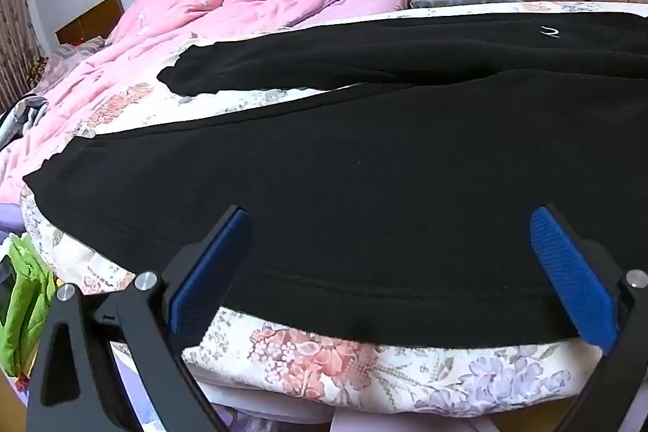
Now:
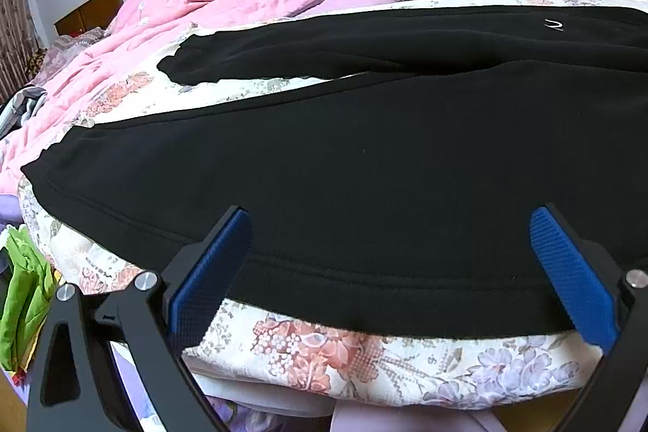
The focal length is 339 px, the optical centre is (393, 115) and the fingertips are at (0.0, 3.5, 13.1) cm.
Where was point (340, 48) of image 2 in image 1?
[342, 62]
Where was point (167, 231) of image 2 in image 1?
[167, 241]
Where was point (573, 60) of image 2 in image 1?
[570, 68]
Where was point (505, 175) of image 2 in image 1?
[504, 188]
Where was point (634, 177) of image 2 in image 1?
[630, 186]
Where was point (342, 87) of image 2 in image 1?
[339, 98]
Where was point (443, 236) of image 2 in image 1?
[442, 250]
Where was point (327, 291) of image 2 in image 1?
[324, 303]
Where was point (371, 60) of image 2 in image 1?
[367, 71]
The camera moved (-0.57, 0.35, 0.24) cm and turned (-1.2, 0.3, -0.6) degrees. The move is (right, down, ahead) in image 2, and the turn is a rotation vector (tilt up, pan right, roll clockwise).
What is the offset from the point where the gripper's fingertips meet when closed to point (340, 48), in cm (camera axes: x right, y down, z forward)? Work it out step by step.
In image 1: (342, 62)
Lens distortion: small
Corrected for the turn = (342, 62) rotated by (1.2, -0.3, 0.6) degrees = (341, 54)
Parallax in y = 54 - 48 = 6 px, too small to triangulate
Depth ≈ 36.8 cm
Right of the camera ≈ -5.9 cm
Down from the camera ≈ -7.4 cm
Offset = (right, down, depth) - fingertips = (-5.9, -7.4, 36.8) - (0.0, 3.5, 13.1) = (-5.9, -10.9, 23.7) cm
Between the fingers? no
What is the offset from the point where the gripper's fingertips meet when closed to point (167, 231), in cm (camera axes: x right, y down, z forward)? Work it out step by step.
In image 1: (167, 241)
Lens distortion: too large to triangulate
Depth ≈ 20.4 cm
Right of the camera ≈ -17.2 cm
Down from the camera ≈ 8.8 cm
Offset = (right, down, depth) - fingertips = (-17.2, 8.8, 20.4) - (0.0, 3.5, 13.1) = (-17.2, 5.3, 7.3) cm
Between the fingers? no
